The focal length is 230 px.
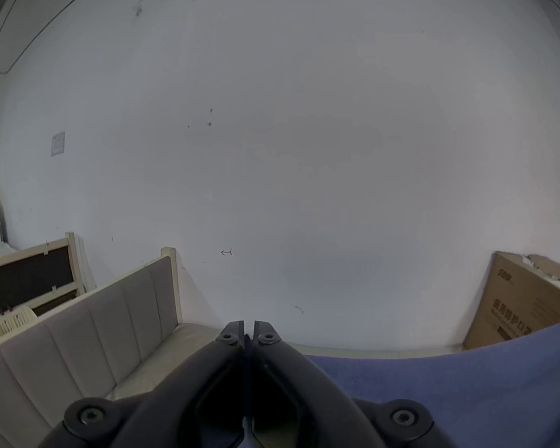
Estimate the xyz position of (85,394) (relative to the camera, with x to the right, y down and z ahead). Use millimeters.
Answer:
(-573, 537, 370)

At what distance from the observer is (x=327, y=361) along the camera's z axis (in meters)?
0.807

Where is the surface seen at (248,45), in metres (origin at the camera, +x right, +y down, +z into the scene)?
(-0.108, -0.768, 0.765)

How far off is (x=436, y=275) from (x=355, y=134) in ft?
2.187

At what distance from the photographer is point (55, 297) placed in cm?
89.1

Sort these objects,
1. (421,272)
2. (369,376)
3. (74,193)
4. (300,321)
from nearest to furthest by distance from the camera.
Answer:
(369,376) < (421,272) < (300,321) < (74,193)

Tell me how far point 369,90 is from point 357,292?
0.791 m

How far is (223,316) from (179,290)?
0.257 meters

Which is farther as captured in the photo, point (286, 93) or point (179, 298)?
point (179, 298)

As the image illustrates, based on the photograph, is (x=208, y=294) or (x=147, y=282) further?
(x=208, y=294)

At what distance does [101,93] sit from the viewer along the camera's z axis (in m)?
0.907

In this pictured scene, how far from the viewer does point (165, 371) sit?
65.4cm

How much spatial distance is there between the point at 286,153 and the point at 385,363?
948mm

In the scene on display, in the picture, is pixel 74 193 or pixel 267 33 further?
pixel 74 193

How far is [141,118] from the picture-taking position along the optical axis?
89.4 centimetres

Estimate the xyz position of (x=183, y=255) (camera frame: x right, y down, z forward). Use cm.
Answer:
(-44.5, 14.7, 97.3)

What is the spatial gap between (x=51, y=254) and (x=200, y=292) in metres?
1.040

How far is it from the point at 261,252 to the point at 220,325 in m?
0.442

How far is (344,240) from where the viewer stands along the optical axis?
849 mm

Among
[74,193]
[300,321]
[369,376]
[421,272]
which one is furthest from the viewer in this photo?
[74,193]

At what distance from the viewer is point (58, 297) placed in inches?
36.34

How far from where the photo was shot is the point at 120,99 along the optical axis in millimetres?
895

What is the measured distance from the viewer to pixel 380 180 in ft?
2.586
